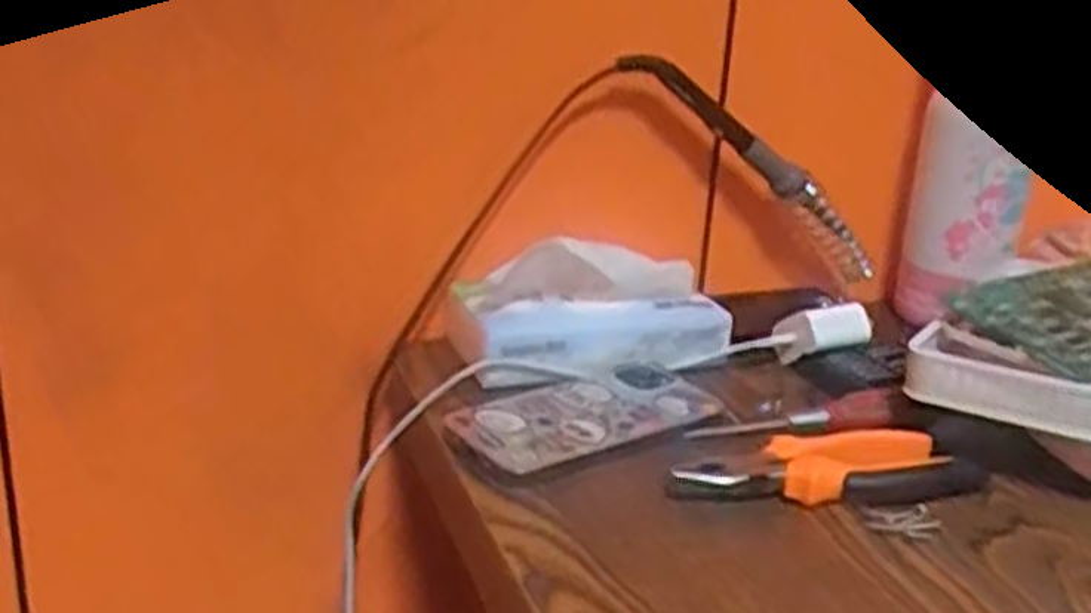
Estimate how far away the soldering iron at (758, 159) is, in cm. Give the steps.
Opposite edges: (636, 54), (872, 276)
Physical size parallel to the image plane ≈ 19.3 cm
Apparent size = √((872 − 636)² + (276 − 54)²) = 324 px
Focal length ≈ 1140 px
Distance = focal length × physical size ÷ apparent size = 1140 × 19.3 ÷ 324 = 67.9 cm
